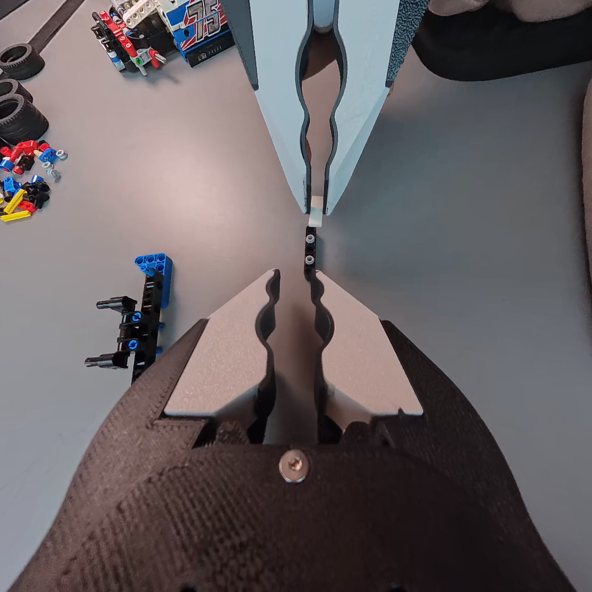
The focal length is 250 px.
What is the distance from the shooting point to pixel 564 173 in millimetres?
175

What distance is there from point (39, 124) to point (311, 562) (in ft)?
1.266

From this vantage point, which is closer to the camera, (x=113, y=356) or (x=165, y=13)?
(x=113, y=356)

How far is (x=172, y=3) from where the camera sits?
23.1 centimetres

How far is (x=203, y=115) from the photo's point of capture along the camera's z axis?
0.773 ft

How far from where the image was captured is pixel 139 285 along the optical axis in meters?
0.179

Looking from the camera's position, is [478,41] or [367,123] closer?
[367,123]

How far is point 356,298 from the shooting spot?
16.0cm

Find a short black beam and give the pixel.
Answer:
[309, 253]

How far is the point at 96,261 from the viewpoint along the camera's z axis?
19.0 cm

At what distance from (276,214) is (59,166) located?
216 millimetres

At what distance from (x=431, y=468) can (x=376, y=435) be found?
0.013 m

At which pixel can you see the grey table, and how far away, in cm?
(448,224), 17.1 cm

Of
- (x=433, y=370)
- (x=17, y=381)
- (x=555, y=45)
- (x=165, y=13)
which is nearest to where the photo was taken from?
(x=433, y=370)

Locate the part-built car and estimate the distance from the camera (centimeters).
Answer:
[166, 29], 25.7 centimeters

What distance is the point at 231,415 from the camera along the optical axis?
0.213 feet

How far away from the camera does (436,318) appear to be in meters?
0.151

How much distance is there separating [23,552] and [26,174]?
0.287 m

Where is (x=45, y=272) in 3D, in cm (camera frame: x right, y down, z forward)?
(-19.3, -1.8, 19.1)

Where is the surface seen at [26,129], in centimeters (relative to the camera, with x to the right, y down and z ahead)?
(-25.6, -15.9, 23.6)

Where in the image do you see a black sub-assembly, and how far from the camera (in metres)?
[141,317], 0.144 metres
